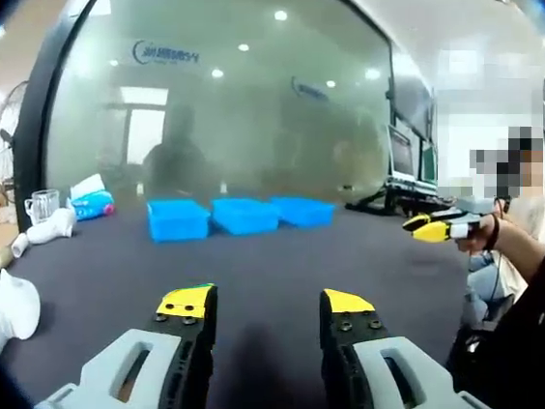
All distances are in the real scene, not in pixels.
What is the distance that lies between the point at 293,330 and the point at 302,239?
0.904 ft

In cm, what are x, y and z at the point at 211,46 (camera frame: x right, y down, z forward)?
(-22.1, -56.7, 55.3)

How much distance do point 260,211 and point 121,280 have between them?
31.3 cm

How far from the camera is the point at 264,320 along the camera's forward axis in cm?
17.5

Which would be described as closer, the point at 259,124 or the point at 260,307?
the point at 260,307

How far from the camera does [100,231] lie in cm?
32.8

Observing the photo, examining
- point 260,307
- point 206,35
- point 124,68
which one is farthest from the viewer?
point 206,35

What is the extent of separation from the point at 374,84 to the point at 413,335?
1469 millimetres

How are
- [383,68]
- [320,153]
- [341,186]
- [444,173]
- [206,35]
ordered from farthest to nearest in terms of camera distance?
[444,173] > [383,68] > [341,186] > [320,153] > [206,35]

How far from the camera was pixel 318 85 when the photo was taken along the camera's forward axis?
0.845 meters

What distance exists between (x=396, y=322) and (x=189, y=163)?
0.659 metres

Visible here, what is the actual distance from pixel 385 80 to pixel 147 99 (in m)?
1.551

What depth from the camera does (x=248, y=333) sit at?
15.5 centimetres

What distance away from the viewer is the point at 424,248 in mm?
374

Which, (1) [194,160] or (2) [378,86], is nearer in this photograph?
(1) [194,160]

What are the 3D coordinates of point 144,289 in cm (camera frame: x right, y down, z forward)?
(-14.9, 9.9, 19.0)

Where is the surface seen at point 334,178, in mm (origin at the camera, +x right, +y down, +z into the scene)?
(316, -133, 1003)

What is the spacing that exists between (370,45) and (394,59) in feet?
2.379

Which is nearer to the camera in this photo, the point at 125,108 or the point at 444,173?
the point at 125,108

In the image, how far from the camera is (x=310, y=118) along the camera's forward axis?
854mm

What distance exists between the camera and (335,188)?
102.0cm

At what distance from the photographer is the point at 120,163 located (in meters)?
0.490

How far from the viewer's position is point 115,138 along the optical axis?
0.464 m
